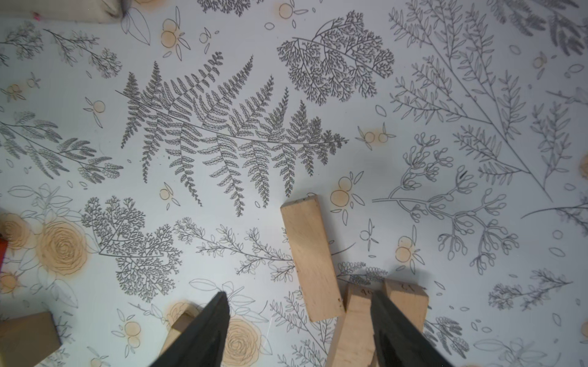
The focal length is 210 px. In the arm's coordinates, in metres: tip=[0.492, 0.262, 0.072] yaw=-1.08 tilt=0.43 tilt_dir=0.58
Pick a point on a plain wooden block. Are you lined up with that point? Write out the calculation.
Plain wooden block: pixel (301, 212)
Where the gripper would land: (300, 264)
Error right in the image ≈ 0.000 m
Error up in the image ≈ 0.033 m
Image right, in the arm's axes = (cos(yaw), sin(yaw)) = (cos(-1.08), sin(-1.08)) = (0.471, -0.882)
Image up, in the arm's axes = (-sin(yaw), cos(yaw)) = (0.882, 0.471)
Move = error right · image right + error up · image up = 0.000 · (0.471, -0.882) + 0.033 · (0.882, 0.471) = (0.029, 0.016) m
Goal = tip + move = (0.492, 0.262) + (0.029, 0.016) = (0.521, 0.278) m
Distance to move = √(0.029² + 0.016²) = 0.033 m
Lined up (within 0.02 m)? 0.033 ≥ 0.02, so no
